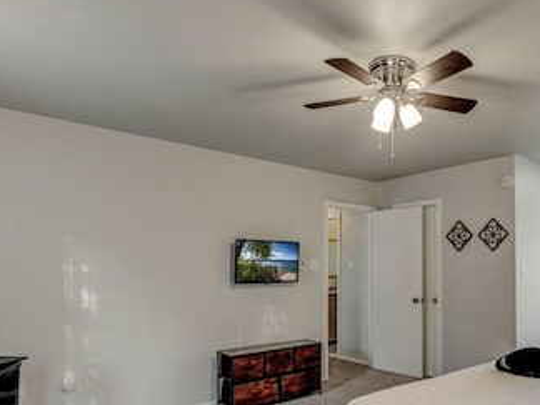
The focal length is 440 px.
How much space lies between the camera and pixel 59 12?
91.0 inches

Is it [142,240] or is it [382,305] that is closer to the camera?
[142,240]

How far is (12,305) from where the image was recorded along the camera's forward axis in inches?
142

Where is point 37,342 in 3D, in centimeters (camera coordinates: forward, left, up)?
(364, 166, -107)

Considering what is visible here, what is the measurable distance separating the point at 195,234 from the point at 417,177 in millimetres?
2631

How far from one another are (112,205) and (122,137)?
588 millimetres

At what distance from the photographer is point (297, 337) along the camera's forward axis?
4785 mm

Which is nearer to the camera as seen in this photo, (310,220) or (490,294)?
(490,294)

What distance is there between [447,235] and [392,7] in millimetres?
3307

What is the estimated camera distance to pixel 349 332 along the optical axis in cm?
592

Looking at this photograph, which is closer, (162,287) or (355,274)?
(162,287)

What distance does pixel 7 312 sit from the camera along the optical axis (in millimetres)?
3580

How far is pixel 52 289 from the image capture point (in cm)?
375

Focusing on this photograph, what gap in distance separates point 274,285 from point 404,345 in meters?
1.72

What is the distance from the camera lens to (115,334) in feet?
12.8

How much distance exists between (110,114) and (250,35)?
1728 millimetres

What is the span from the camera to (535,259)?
13.6 ft

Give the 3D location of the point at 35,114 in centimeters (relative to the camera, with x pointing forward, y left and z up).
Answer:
(384, 165, 62)

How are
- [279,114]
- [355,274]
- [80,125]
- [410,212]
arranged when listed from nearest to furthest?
[279,114]
[80,125]
[410,212]
[355,274]

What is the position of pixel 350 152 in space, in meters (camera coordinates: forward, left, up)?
(4.30, -0.82, 0.48)

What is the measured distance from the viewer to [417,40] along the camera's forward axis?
2177mm

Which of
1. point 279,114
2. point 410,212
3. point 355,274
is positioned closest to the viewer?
point 279,114

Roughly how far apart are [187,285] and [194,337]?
485 mm
